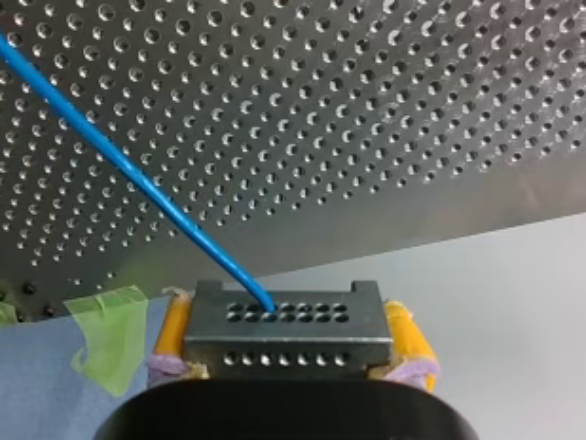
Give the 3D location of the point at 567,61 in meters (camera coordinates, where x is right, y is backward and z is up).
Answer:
(0.171, -0.363, 0.098)

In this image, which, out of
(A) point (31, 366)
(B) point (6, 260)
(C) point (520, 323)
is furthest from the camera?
(A) point (31, 366)

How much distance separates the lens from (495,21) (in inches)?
13.62

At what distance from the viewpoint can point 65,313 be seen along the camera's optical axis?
1.664 feet

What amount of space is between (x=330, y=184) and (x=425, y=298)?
163 mm

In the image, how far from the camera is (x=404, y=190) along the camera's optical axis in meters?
0.43

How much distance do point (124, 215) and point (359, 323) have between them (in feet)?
1.15

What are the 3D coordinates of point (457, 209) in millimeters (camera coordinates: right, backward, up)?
(126, -440, 8)

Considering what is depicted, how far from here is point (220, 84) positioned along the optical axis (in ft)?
1.20

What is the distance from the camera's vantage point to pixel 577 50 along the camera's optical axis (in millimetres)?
359

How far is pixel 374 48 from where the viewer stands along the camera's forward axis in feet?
1.16

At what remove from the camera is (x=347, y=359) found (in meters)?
0.12

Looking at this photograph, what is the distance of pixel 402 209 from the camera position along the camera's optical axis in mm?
439

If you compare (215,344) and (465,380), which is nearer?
(215,344)

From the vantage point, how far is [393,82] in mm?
369

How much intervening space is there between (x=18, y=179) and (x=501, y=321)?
43.8 cm

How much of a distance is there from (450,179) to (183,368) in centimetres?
34.2

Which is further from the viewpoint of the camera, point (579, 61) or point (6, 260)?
point (6, 260)

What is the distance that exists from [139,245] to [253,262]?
9.3cm

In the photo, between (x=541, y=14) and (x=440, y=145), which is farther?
(x=440, y=145)

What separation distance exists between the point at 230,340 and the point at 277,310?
13mm

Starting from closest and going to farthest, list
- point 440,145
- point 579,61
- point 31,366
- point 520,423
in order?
point 579,61, point 440,145, point 31,366, point 520,423

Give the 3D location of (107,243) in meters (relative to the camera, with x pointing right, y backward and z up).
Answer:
(-0.148, -0.453, -0.019)
